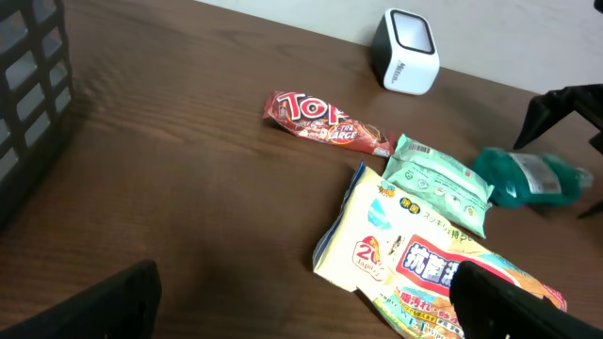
A caption banner slides in from one edge of the photo. From which edge, top or bottom, must it come to cover the red wrapper before the pale green packet at x=424, y=170?
a) bottom
b) top
b) top
Someone behind the camera is looking at the red wrapper. Which way should they turn their head to see the pale green packet at x=424, y=170, right or left?
a) right
b) left
a) right
Does nudging the red wrapper toward the left edge of the picture mean closing in on the pale green packet at x=424, y=170 sideways?
a) no
b) yes
a) no
